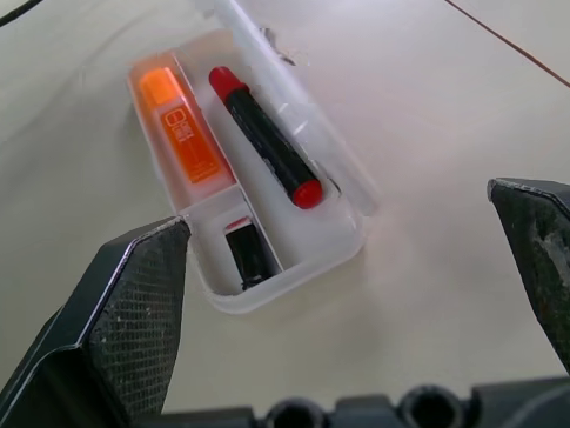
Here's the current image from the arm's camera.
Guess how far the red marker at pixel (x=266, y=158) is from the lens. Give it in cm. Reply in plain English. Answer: The z-distance from the camera to the red marker at pixel (x=266, y=158) is 25.9 cm.
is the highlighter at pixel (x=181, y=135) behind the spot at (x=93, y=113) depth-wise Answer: no
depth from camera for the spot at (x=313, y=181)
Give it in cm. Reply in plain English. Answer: The spot at (x=313, y=181) sits 23.9 cm from the camera.
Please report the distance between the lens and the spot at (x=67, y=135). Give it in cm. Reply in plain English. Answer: The depth of the spot at (x=67, y=135) is 31.6 cm.
